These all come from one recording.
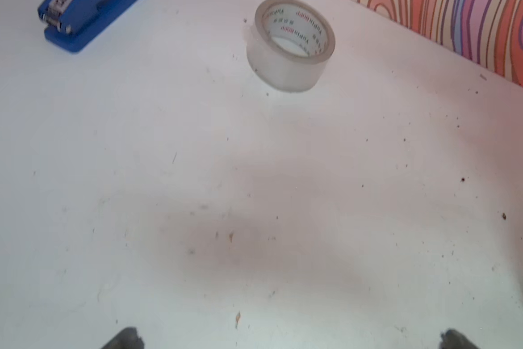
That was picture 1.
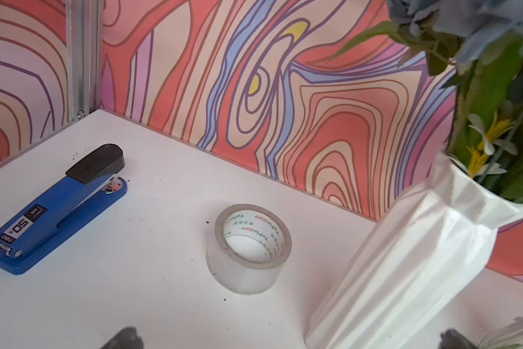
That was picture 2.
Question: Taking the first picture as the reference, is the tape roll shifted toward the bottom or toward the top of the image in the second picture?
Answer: toward the bottom

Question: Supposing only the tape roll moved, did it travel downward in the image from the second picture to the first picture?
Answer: no

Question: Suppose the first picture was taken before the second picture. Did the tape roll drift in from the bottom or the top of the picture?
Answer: the top

